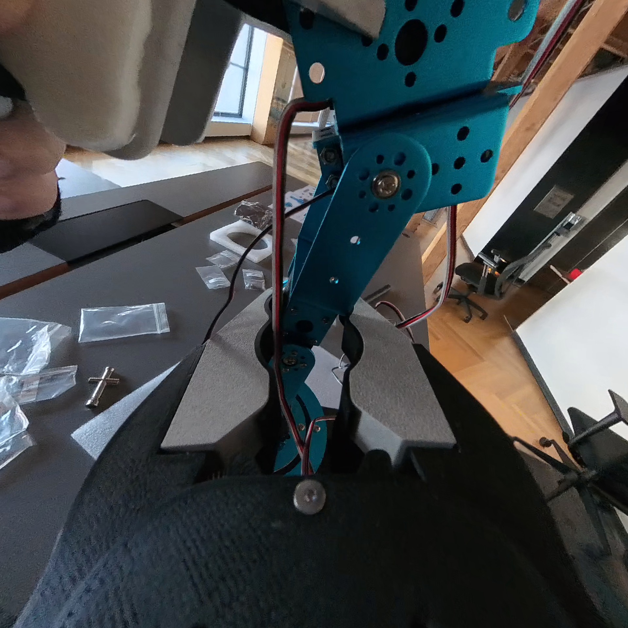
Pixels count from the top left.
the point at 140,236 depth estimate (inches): 19
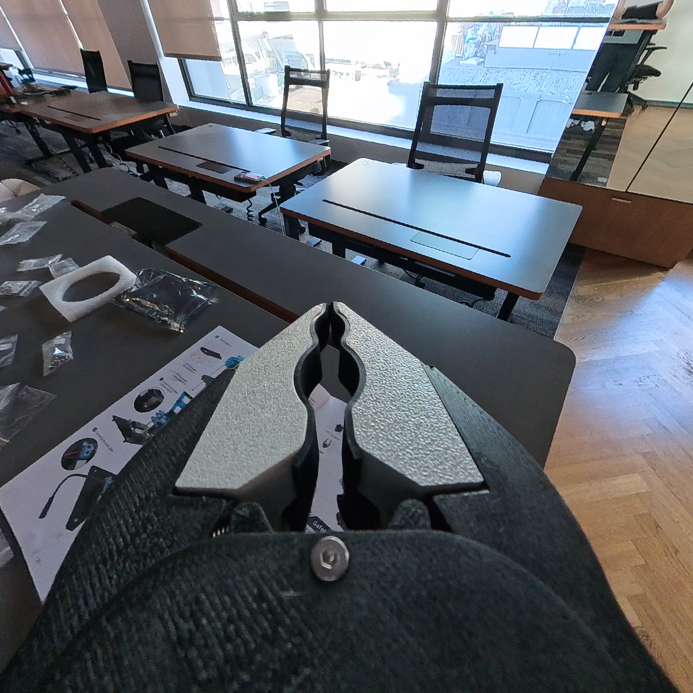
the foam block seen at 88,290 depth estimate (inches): 20
